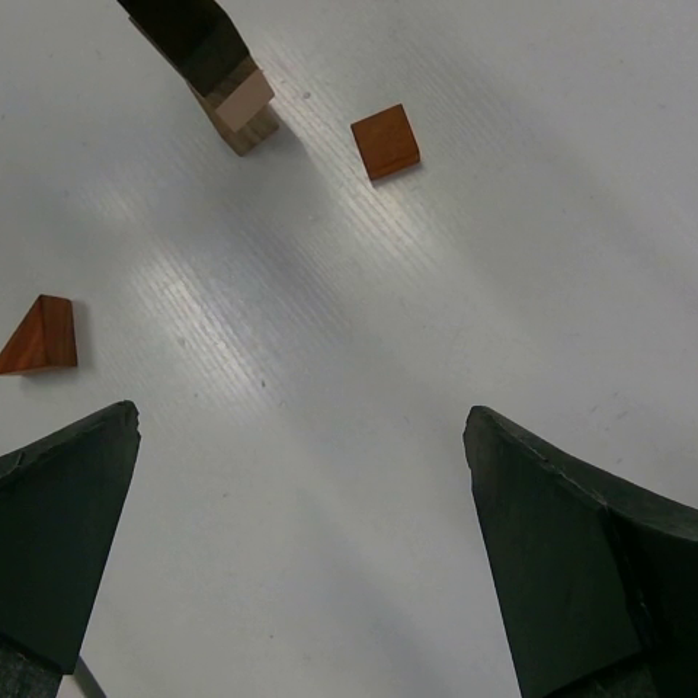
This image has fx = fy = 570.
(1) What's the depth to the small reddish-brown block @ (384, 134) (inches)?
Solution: The small reddish-brown block @ (384, 134) appears at a camera distance of 12.0in.
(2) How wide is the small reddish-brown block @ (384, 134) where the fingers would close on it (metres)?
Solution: The small reddish-brown block @ (384, 134) measures 0.028m across.
